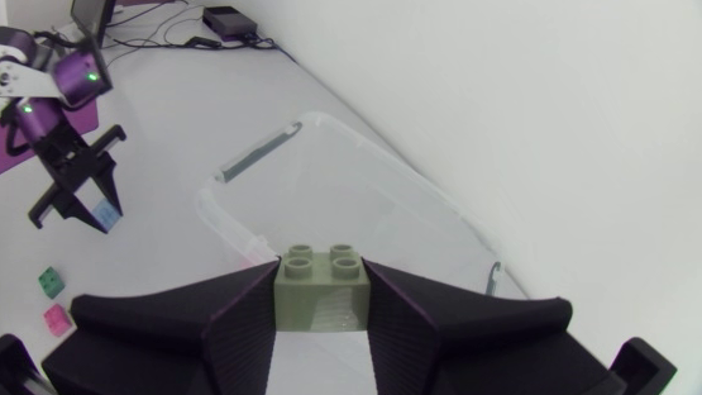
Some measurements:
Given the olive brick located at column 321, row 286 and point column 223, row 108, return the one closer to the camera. olive brick located at column 321, row 286
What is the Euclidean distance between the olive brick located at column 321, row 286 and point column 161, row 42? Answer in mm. 938
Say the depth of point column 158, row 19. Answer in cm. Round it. 75
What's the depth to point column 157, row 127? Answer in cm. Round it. 45
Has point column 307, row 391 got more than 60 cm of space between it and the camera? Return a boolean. false
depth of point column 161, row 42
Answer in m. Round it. 0.64
